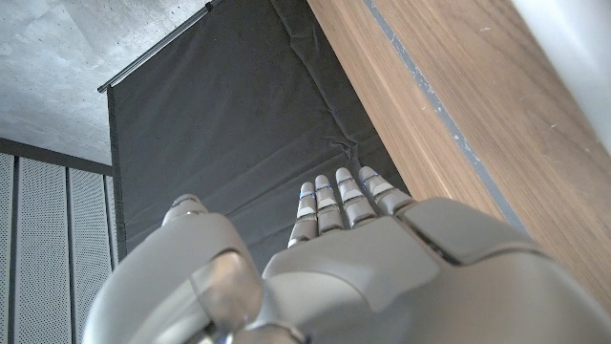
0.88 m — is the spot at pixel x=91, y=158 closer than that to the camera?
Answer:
No
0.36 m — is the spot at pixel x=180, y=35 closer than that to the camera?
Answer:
No
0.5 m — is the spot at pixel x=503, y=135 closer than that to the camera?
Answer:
Yes
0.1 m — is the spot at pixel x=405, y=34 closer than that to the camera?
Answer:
No
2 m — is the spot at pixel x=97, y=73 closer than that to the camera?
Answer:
Yes
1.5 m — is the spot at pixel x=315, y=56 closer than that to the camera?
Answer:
Yes
